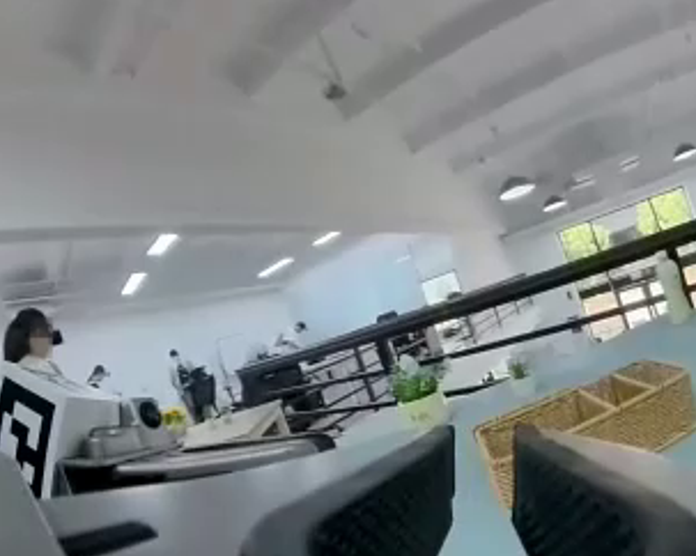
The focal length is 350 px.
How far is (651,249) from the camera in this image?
34.08 inches

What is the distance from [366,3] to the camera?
8.903 feet

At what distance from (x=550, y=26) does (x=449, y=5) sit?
130.1cm

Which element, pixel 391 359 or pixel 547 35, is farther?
pixel 547 35

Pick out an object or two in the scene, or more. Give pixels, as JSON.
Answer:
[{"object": "box", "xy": [596, 417]}]

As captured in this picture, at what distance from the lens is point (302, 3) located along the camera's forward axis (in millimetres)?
2532

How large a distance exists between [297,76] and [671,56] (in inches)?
199.44

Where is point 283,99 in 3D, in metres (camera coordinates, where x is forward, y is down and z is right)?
(3.681, -1.876, -0.786)

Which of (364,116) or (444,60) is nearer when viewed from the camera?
(444,60)

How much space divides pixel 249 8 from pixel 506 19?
2440 millimetres

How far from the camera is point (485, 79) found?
3817mm

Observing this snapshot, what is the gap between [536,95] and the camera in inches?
158.58

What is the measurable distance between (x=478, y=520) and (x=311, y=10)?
340.3 cm

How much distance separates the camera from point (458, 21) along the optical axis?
2.97 meters

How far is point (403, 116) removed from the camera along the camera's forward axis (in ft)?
14.64

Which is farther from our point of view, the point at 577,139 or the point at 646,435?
the point at 577,139

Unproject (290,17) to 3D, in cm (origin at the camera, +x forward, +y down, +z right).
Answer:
(266.0, -215.1, -64.3)

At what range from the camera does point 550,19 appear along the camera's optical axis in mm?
2803
